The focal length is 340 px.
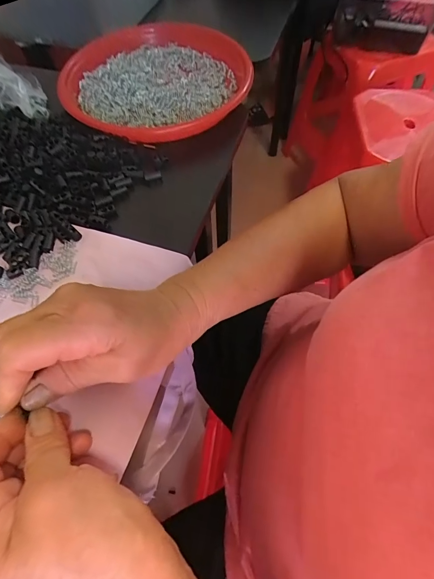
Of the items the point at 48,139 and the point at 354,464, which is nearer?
the point at 354,464

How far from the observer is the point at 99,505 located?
165 millimetres

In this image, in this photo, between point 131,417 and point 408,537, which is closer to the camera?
point 408,537

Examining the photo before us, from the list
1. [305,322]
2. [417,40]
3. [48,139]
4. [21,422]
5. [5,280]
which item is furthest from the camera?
[417,40]

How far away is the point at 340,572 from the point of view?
16.1cm

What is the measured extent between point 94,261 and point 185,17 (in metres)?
0.825

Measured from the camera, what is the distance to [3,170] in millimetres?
354

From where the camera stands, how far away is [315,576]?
179mm

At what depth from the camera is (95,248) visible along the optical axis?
0.316m

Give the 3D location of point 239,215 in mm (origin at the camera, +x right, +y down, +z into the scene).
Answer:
(117, -377, 1732)

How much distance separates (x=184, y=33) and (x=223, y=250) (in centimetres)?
37.0

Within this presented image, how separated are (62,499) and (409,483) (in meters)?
0.161

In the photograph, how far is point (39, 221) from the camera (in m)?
0.326

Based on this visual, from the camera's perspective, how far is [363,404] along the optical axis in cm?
18.6

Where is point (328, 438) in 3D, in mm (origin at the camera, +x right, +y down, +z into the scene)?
(66, 88, 201)

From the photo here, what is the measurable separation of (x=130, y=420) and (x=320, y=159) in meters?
1.322

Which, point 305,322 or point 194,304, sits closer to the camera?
point 194,304

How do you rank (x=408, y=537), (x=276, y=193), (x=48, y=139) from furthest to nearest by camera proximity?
(x=276, y=193), (x=48, y=139), (x=408, y=537)

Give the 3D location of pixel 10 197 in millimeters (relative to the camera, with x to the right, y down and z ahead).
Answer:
(-208, -92, 343)

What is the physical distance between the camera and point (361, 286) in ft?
0.746

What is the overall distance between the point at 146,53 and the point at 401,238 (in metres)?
0.414

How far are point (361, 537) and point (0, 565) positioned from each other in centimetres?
15.9

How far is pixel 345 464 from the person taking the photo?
0.602 ft
